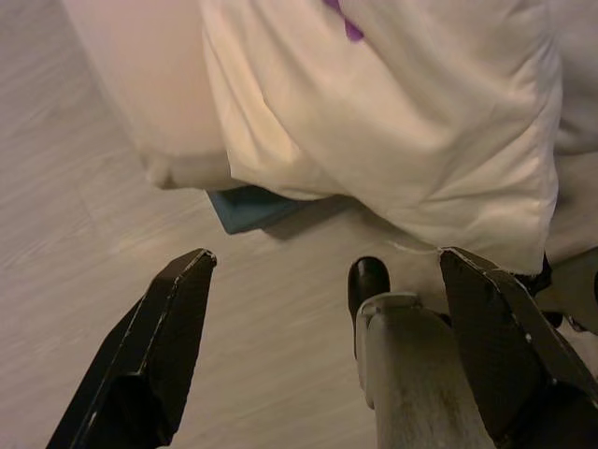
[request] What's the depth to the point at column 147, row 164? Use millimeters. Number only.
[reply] 347
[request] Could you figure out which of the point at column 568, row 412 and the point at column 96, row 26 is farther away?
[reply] point at column 96, row 26
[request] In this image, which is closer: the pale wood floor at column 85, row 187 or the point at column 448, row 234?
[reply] point at column 448, row 234
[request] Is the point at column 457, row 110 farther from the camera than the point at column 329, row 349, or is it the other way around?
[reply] point at column 329, row 349
